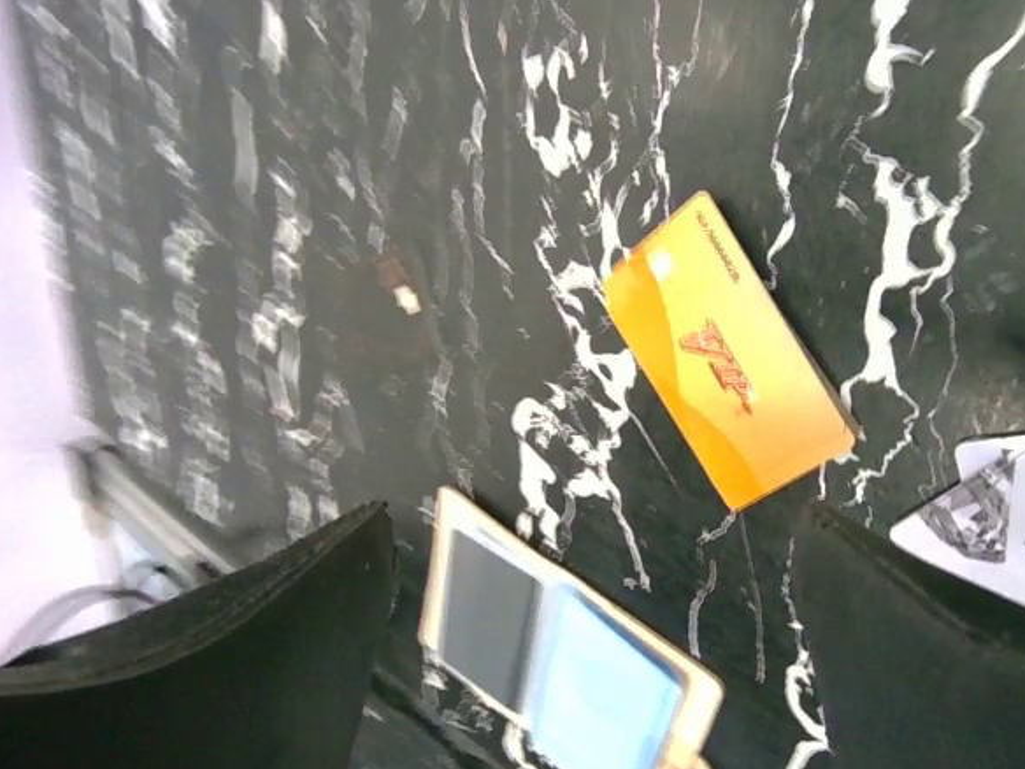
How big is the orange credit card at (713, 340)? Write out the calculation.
Actual span ≈ 9.2 cm
Opposite edges: (649, 235), (797, 476)
Apparent span = √((797 − 649)² + (476 − 235)²) = 283 px
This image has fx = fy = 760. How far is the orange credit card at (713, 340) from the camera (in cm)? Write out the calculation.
Distance from the camera = focal length × actual span / apparent span = 760 × 9.2 / 283 = 24.7 cm
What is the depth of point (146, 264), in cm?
53.3
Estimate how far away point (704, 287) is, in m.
0.245
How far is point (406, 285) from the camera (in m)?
0.351
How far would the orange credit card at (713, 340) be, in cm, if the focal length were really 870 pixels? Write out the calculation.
Distance from the camera = focal length × actual span / apparent span = 870 × 9.2 / 283 = 28.3 cm
